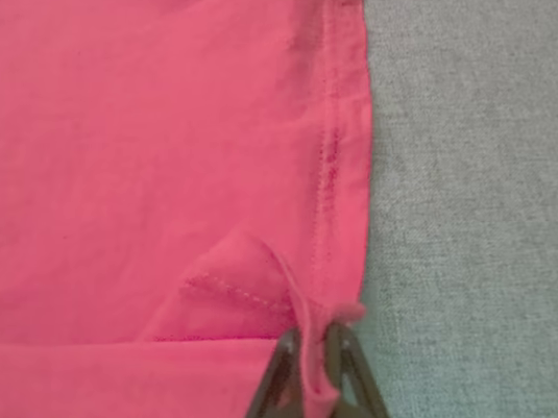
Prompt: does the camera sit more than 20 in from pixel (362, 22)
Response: no

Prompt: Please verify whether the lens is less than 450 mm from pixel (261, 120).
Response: yes

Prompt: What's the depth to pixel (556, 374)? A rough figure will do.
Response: around 14 cm

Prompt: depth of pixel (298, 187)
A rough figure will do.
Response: around 17 cm

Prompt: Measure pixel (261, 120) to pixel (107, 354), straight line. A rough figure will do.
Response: around 10 cm

